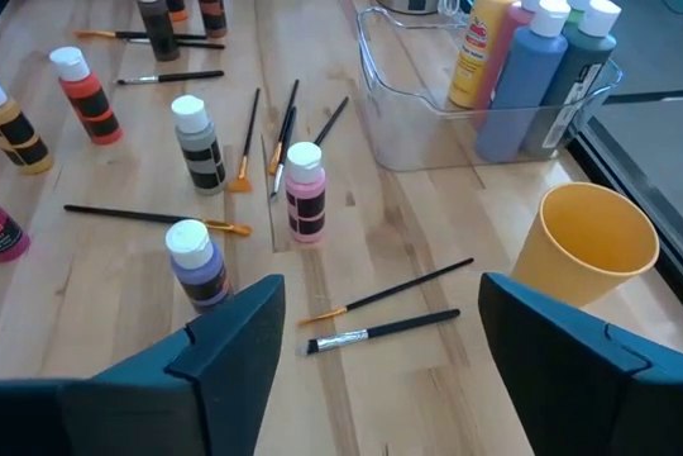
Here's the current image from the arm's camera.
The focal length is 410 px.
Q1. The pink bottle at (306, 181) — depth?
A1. Looks like 326 mm.

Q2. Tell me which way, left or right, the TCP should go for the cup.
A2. Looks like right.

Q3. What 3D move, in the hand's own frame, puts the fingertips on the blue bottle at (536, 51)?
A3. It's 154 mm right, 73 mm up and 302 mm forward in the gripper's frame.

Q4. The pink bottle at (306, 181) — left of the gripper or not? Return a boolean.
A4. True

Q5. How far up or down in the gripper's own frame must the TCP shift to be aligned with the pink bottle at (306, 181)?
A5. Shift 27 mm down.

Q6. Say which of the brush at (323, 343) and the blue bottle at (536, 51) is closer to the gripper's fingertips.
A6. Nearer: the brush

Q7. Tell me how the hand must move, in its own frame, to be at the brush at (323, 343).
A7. Using the gripper's own axes, the move from the fingertips to the brush at (323, 343) is 34 mm left, 146 mm down and 175 mm forward.

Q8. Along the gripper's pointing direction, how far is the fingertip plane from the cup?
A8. Around 207 mm to go.

